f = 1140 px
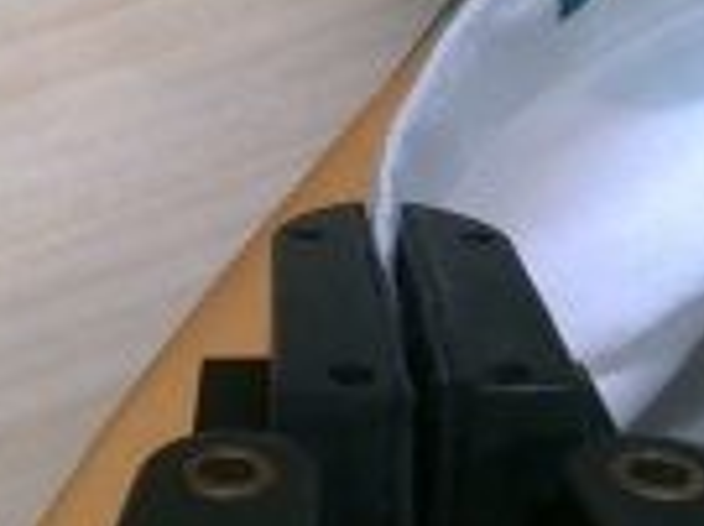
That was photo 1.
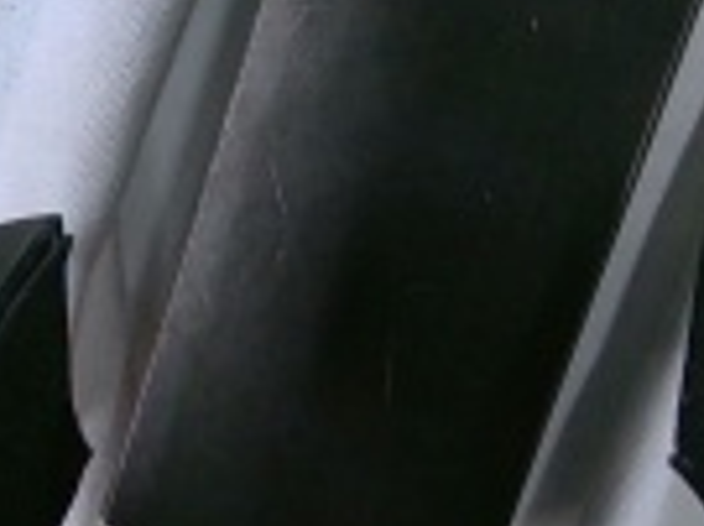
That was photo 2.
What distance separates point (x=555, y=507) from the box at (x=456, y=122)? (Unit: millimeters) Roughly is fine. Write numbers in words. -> seventy-seven millimetres
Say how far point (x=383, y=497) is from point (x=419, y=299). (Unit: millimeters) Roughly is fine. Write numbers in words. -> twenty-five millimetres
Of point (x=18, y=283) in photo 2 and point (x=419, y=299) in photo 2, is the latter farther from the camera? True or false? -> true
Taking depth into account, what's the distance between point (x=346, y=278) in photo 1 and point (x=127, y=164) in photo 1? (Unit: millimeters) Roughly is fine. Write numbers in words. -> one hundred two millimetres
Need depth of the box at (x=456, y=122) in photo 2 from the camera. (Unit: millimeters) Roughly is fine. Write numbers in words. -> one hundred thirty-three millimetres
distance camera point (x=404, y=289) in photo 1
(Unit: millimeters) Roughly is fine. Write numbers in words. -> one hundred two millimetres
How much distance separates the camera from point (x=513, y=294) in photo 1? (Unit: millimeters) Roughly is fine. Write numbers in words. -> ninety-five millimetres
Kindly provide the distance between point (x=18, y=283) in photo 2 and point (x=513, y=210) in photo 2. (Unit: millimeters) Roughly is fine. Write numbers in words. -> sixty millimetres
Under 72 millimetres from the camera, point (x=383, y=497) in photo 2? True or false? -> false
